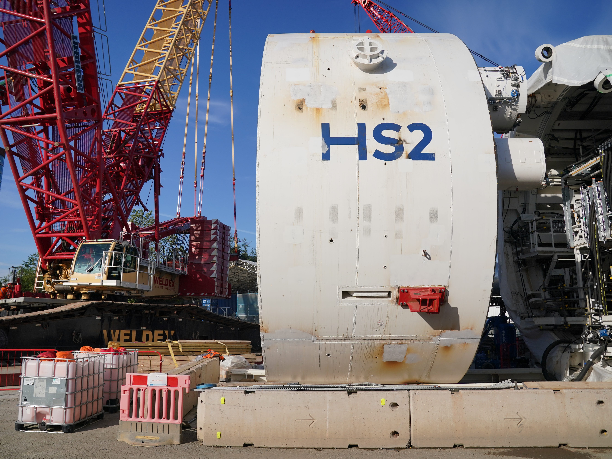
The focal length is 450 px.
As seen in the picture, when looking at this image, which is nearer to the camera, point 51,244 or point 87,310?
point 87,310

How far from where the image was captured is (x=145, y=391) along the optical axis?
682 centimetres

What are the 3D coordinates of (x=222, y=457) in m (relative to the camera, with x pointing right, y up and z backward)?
(-1.10, -3.01, -5.90)

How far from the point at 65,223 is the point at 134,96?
370 inches

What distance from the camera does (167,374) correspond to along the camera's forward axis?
23.2 ft

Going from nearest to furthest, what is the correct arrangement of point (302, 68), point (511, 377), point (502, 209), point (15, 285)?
point (302, 68) → point (511, 377) → point (502, 209) → point (15, 285)

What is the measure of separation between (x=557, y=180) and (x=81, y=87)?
19.7 m

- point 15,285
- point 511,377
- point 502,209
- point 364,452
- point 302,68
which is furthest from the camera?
point 15,285

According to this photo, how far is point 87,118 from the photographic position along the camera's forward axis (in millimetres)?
21470

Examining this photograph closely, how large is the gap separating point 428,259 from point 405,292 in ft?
2.00

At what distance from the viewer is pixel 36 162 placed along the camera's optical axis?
21.1 meters

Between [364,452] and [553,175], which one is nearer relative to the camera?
[364,452]

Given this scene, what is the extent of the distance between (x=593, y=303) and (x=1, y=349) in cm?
1498

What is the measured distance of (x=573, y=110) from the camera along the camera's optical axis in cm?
1191

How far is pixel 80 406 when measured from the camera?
24.6 ft

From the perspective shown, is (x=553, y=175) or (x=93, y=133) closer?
(x=553, y=175)

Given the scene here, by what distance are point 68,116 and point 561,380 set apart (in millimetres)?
22178

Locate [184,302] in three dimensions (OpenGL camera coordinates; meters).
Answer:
(-9.25, -5.58, -33.85)

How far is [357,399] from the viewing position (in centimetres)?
645

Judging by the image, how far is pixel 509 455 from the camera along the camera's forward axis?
19.8ft

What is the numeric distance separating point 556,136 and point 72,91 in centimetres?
1968

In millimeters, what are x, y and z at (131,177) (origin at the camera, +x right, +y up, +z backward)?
(-10728, 3192, -27203)

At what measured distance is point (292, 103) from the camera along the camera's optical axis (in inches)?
284
